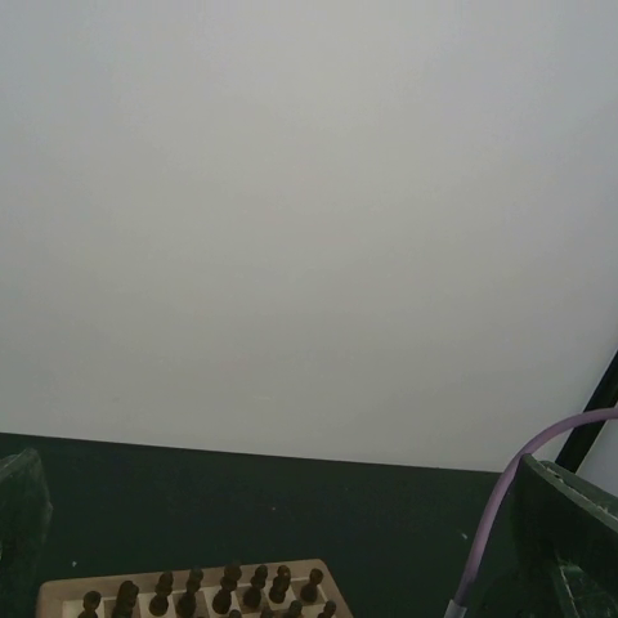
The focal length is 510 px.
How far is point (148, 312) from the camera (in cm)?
64.8
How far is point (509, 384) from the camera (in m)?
0.859
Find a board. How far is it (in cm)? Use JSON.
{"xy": [59, 598], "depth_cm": 42.9}
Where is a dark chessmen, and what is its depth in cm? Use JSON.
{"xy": [296, 589], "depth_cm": 51.0}
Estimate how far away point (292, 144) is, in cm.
60.8
